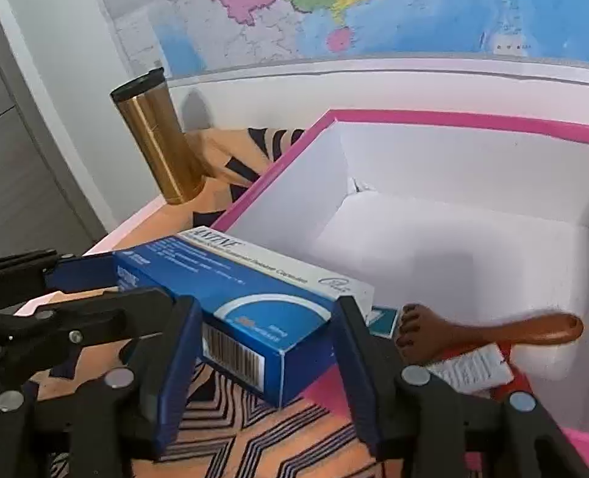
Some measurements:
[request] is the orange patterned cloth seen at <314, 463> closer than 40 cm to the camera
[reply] Yes
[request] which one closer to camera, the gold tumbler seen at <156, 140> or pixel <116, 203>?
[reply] The gold tumbler seen at <156, 140>
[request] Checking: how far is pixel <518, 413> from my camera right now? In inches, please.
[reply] Approximately 2.5 in
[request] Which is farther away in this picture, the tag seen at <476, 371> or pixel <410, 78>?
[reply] Pixel <410, 78>
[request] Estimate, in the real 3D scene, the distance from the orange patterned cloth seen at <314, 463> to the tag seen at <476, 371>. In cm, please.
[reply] Approximately 12.2 cm
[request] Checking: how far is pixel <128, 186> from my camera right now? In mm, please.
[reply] Approximately 1103 mm
